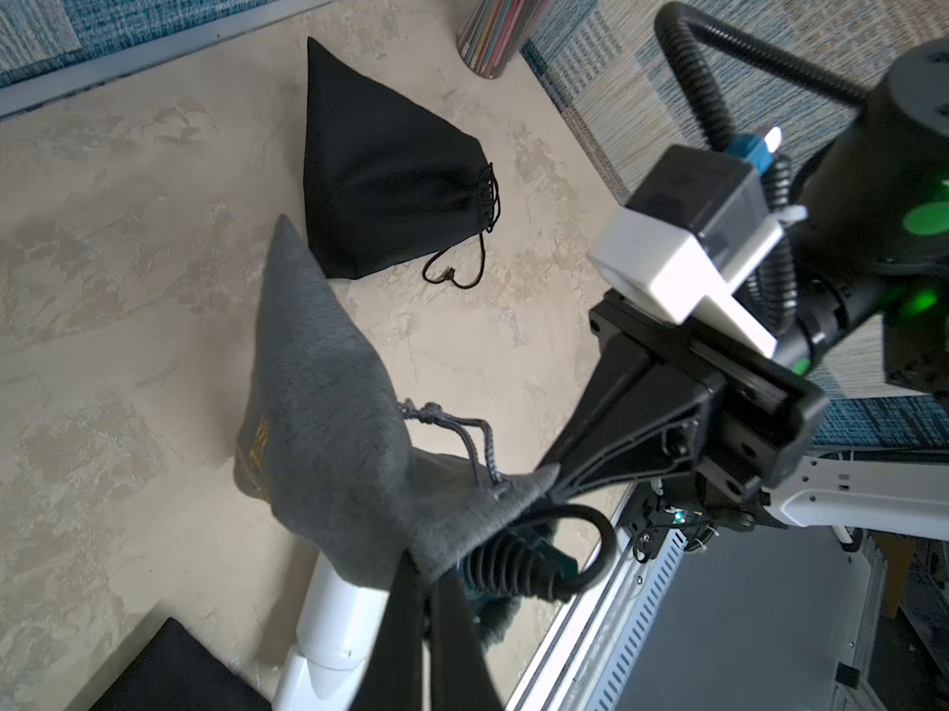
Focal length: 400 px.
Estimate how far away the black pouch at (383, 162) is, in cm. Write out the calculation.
Real size ≈ 19.3 cm
Edge pixels: (305, 160), (491, 166)
Apparent size = √((491 − 305)² + (166 − 160)²) = 186 px
Depth = focal length × real size ÷ apparent size = 400 × 19.3 ÷ 186 = 41.5 cm
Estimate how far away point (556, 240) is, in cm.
57.6
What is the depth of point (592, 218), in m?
0.62
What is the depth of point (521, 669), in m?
0.06
